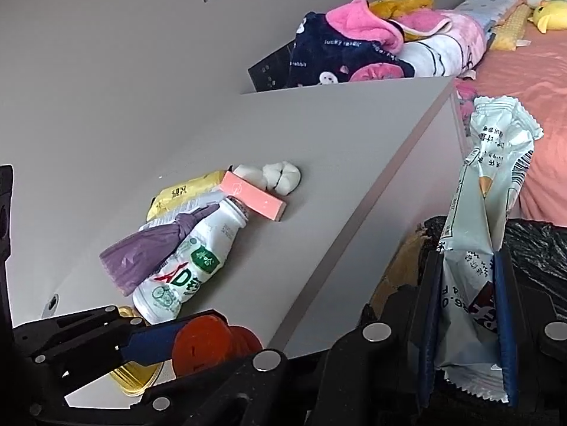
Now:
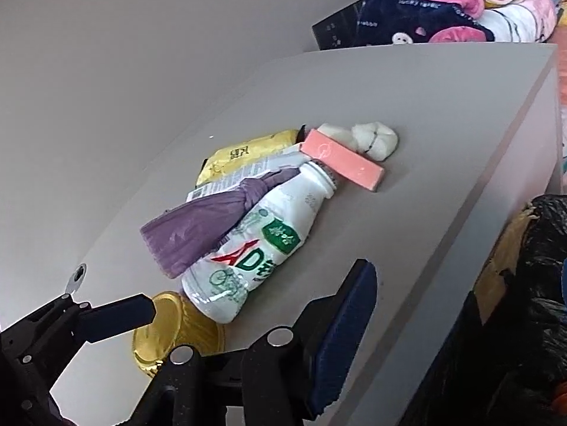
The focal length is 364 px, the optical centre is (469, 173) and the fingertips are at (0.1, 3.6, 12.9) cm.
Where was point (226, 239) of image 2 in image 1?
[165, 263]
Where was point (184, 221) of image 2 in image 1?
[133, 249]
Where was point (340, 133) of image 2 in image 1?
[252, 173]
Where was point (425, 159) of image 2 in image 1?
[320, 192]
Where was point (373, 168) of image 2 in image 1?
[275, 201]
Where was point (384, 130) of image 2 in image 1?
[289, 168]
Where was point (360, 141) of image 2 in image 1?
[269, 179]
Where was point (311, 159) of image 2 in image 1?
[228, 196]
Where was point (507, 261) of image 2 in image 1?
[406, 277]
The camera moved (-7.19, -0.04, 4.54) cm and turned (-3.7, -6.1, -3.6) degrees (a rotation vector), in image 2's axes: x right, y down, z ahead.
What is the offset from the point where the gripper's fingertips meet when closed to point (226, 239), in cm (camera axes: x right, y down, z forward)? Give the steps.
In image 1: (165, 263)
Lens distortion: too large to triangulate
Estimated depth ≈ 21.6 cm
Right of the camera ≈ -17.4 cm
Down from the camera ≈ 4.8 cm
Offset = (right, down, depth) − fingertips = (-17.4, 4.8, 21.6) − (0.1, 3.6, 12.9) = (-17.5, 1.2, 8.7) cm
Between the fingers? no
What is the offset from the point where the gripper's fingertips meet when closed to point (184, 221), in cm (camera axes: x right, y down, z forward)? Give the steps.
In image 1: (133, 249)
Lens distortion: too large to triangulate
Estimated depth ≈ 19.2 cm
Right of the camera ≈ -19.6 cm
Down from the camera ≈ 3.4 cm
Offset = (right, down, depth) − fingertips = (-19.6, 3.4, 19.2) − (0.1, 3.6, 12.9) = (-19.7, -0.2, 6.3) cm
Between the fingers? no
